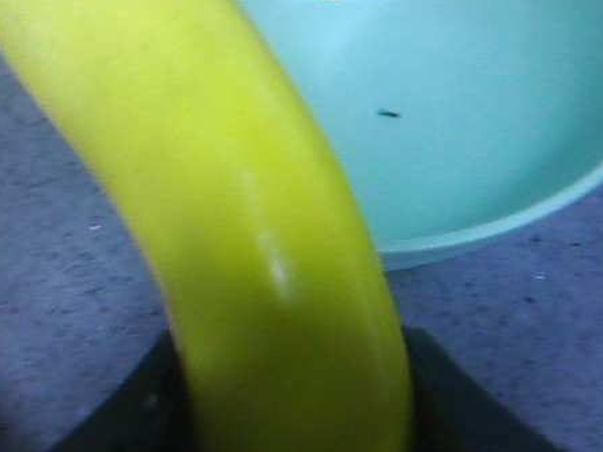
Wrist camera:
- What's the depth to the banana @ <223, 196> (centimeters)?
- about 9.1 cm
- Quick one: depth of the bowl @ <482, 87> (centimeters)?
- about 28.0 cm
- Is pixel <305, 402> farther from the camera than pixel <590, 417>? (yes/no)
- no
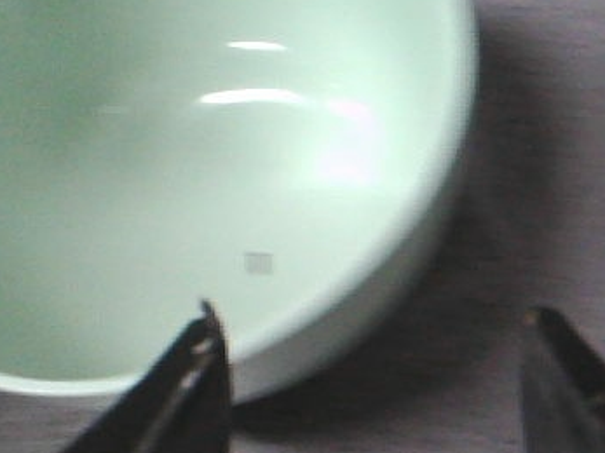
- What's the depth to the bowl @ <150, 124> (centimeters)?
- about 34.5 cm
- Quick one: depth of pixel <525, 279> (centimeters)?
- about 29.0 cm
